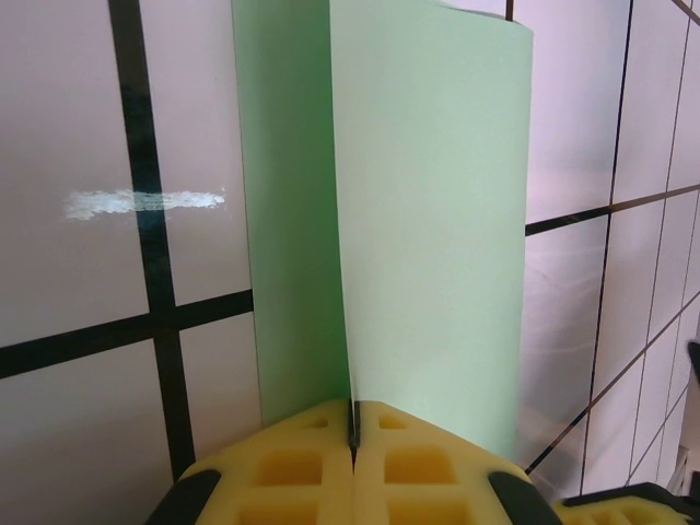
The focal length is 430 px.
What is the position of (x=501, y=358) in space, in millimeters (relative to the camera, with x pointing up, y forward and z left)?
(-31, 142, -50)

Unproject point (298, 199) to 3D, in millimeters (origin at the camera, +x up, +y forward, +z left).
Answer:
(12, 79, 9)

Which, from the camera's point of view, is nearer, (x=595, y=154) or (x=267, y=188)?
(x=267, y=188)

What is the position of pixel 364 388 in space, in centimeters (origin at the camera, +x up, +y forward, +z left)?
(-2.8, 9.7, -0.4)

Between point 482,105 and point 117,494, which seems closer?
point 117,494

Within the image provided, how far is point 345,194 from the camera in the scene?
86 mm

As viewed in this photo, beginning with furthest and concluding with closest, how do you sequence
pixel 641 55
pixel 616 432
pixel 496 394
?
pixel 616 432
pixel 641 55
pixel 496 394

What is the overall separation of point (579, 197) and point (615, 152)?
4.1 cm

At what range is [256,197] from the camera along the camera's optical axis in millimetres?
73

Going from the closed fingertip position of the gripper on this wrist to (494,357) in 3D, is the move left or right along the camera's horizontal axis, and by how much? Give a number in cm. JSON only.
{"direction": "right", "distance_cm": 4.6}

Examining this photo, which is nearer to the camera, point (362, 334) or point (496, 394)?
point (362, 334)

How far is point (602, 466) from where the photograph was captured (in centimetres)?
25.2

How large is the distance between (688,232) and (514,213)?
280 millimetres

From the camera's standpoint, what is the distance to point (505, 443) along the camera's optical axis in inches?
6.09

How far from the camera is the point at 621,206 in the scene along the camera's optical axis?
207mm

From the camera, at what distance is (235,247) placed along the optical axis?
0.07 metres

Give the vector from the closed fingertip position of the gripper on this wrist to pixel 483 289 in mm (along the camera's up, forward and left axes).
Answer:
(27, 34, -39)

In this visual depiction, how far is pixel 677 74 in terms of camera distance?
0.788 feet

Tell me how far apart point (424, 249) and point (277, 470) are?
0.195 ft

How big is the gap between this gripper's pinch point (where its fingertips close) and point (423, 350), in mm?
28

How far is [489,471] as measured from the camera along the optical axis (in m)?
0.06

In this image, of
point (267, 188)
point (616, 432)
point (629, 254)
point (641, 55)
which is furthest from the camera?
point (616, 432)

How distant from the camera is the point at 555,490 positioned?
0.660 feet

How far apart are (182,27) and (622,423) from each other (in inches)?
12.45

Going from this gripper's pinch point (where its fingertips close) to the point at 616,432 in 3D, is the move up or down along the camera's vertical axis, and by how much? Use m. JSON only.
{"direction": "down", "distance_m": 0.068}

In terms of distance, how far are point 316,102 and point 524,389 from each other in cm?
13.2
